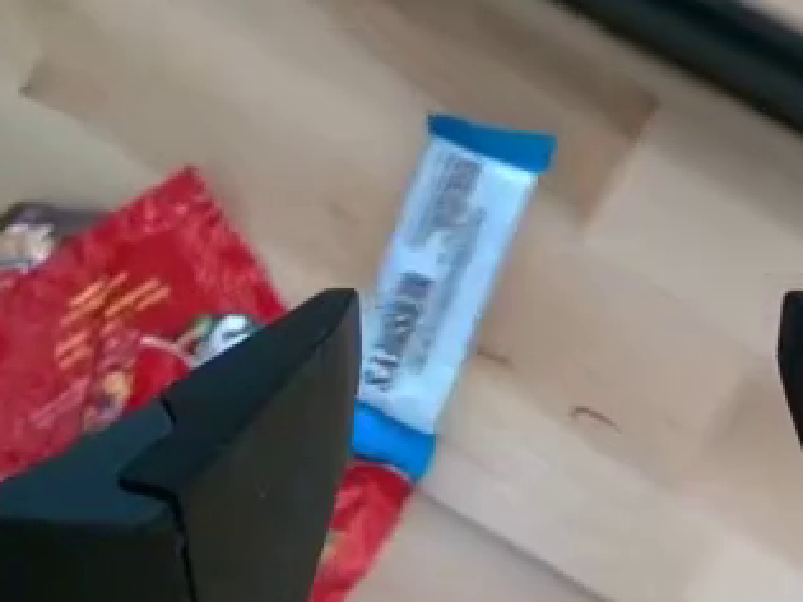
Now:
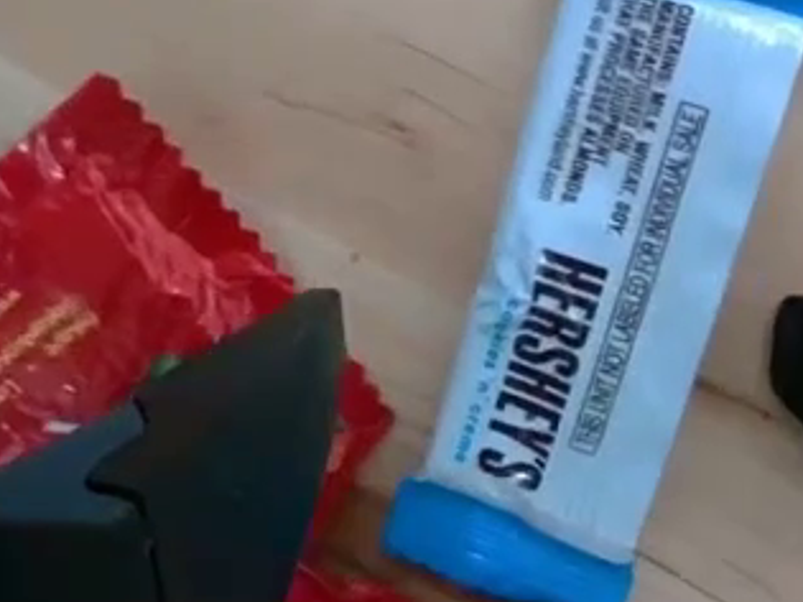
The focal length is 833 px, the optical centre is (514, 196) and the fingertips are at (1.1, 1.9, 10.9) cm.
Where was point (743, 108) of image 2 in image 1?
[502, 211]
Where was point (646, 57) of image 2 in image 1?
[463, 185]
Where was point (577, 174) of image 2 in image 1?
[426, 237]
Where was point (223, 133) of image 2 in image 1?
[241, 203]
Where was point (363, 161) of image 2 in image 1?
[314, 223]
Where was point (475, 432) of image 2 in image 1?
[365, 362]
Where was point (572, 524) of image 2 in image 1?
[405, 412]
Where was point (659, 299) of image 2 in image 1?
[456, 298]
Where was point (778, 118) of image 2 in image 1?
[519, 216]
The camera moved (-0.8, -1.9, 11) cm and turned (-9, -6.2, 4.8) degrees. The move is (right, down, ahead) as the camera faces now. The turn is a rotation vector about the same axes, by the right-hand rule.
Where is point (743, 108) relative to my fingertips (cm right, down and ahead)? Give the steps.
Same point in image 1: (502, 211)
Lens distortion: small
Corrected for the turn = (502, 211) rotated by (9, 6.2, -4.8) degrees = (589, 76)
Disparity in x = 589 - 743 = -154 px
Pixels from centre = 589 - 514 = 75 px
Depth = (focal length * move right - pixels from centre * move ahead) / disparity = (833 * (-0.8) - 75 * 11) / (-154) = (-666.4 - 825) / (-154) = -1491.4 / (-154) = 9.7 cm
Right of the camera = (x - centre x) * depth / focal length = (743 - 514) * 9.7 / 833 = 2.7 cm
Down from the camera = (y - centre y) * depth / focal length = (108 - 196) * 9.7 / 833 = -1.0 cm
From the fingertips = (right, down, depth) - fingertips = (2.7, -1.0, 9.7) - (1.1, 1.9, 10.9) = (1.6, -2.9, -1.2) cm
If I closed now, would that point be between the fingertips? no
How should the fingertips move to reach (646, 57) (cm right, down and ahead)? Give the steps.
Same point in image 1: (463, 185)
Lens distortion: small
Corrected for the turn = (463, 185) rotated by (9, 6.2, -4.8) degrees = (547, 53)
Disparity in x = 547 - 646 = -99 px
Pixels from centre = 547 - 514 = 33 px
Depth = (focal length * move right - pixels from centre * move ahead) / disparity = (833 * (-0.8) - 33 * 11) / (-99) = (-666.4 - 363) / (-99) = -1029.4 / (-99) = 10.4 cm
Right of the camera = (x - centre x) * depth / focal length = (646 - 514) * 10.4 / 833 = 1.6 cm
Down from the camera = (y - centre y) * depth / focal length = (57 - 196) * 10.4 / 833 = -1.7 cm
From the fingertips = (right, down, depth) - fingertips = (1.6, -1.7, 10.4) - (1.1, 1.9, 10.9) = (0.5, -3.6, -0.5) cm
If I closed now, would that point be between the fingertips? no
